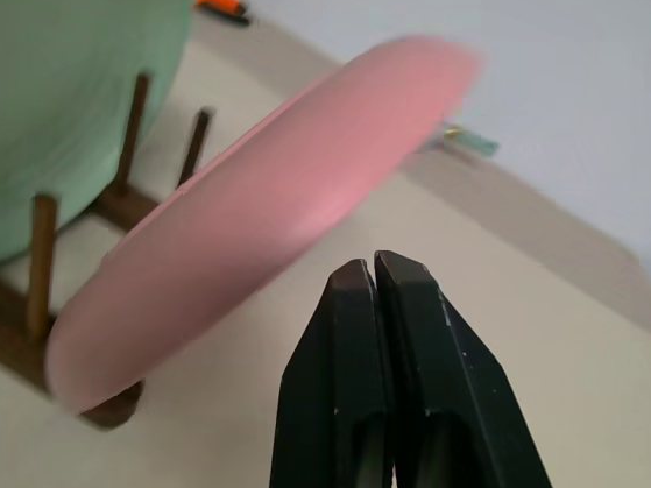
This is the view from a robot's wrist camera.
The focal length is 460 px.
Q1. Give me the depth of the spot at pixel (46, 167). [cm]
A1. 22.5 cm

Q2. For the pink plate located at (250, 212) and the spot at pixel (457, 54), whose distance to the camera is larger?
A2. The spot at pixel (457, 54)

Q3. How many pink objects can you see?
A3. I can see one pink object.

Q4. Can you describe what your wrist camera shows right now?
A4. A pink plate is tilted in a dark brown wooden rack with upright pegs, and a pale green rounded object sits behind it to the left. My dark gripper jaws are in the foreground, over a pale surface. Near the back are a small orange and black item and a small teal item, by a pale wall.

Q5. What distance separates the spot at pixel (457, 54) from the spot at pixel (19, 394)? [cm]
A5. 20.9 cm

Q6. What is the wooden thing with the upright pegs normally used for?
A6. It is normally used to hold plates or dishes upright.

